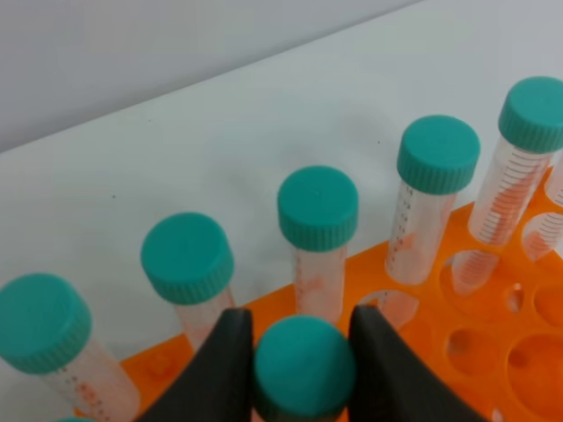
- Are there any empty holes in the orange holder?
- Yes, the orange holder has some empty holes.
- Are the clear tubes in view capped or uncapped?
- Capped
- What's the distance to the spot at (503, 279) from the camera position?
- around 218 mm
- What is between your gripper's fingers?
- A teal cap
